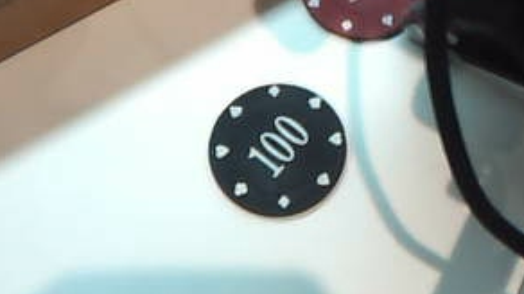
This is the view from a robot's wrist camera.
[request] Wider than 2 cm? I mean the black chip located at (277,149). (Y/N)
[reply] Y.
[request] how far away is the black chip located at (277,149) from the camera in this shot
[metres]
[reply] 0.226 m, roughly.
